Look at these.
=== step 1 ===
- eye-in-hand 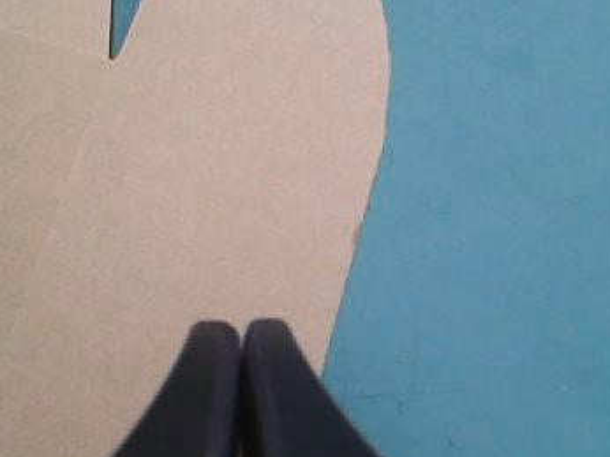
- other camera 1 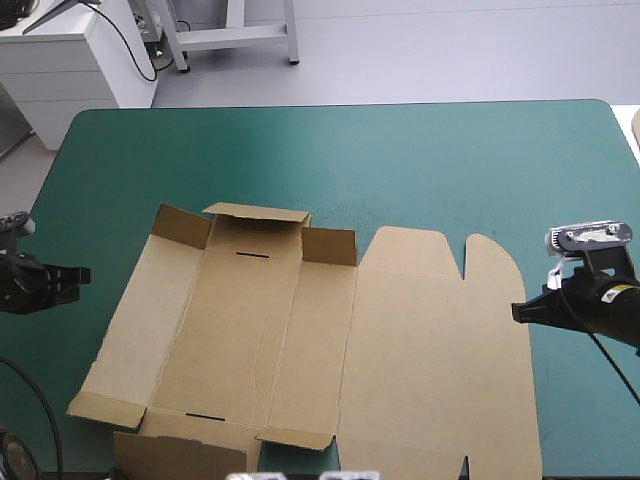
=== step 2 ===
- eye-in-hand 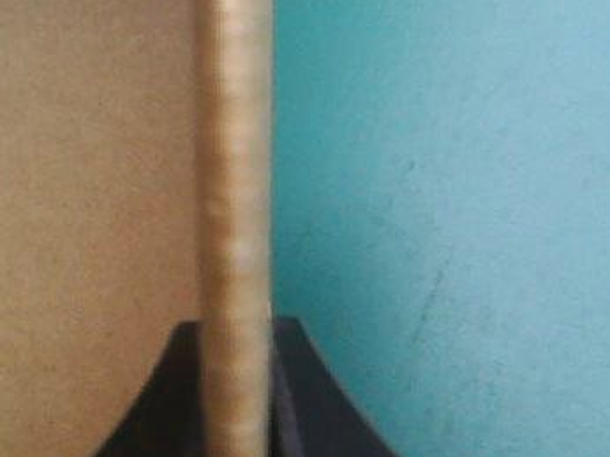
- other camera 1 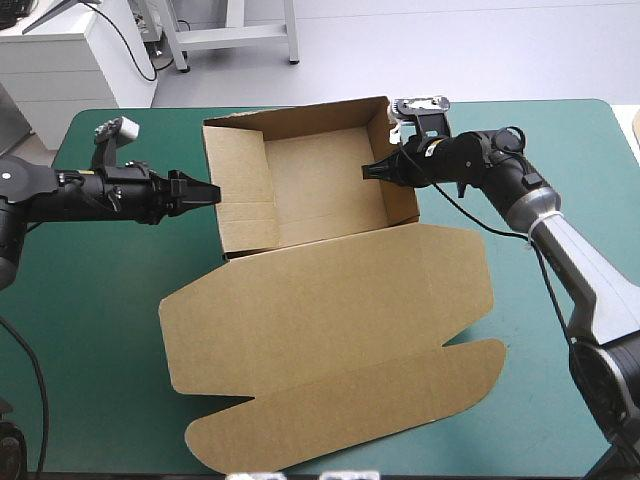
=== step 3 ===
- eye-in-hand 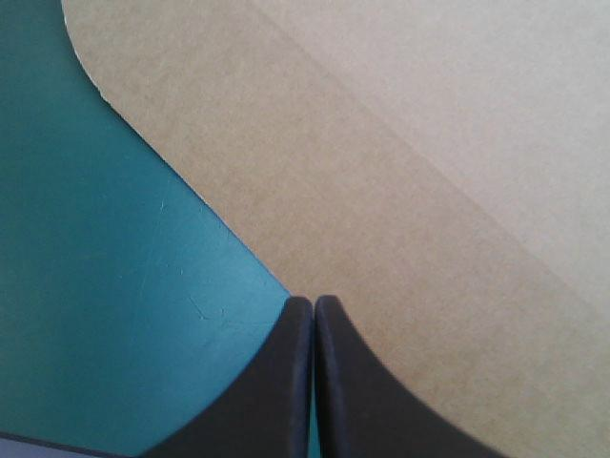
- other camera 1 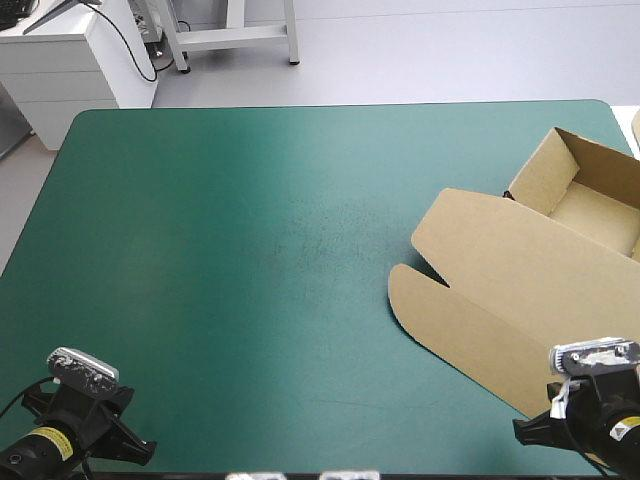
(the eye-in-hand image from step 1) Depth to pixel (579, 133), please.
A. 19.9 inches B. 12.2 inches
B
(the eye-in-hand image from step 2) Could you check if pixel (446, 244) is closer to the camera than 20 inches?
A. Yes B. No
A
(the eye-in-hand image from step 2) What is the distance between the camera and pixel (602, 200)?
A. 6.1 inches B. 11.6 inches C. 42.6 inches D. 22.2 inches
B
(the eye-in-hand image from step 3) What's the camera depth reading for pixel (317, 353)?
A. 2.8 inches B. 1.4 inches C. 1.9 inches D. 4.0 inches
D
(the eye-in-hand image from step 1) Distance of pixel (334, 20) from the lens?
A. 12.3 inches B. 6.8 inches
A
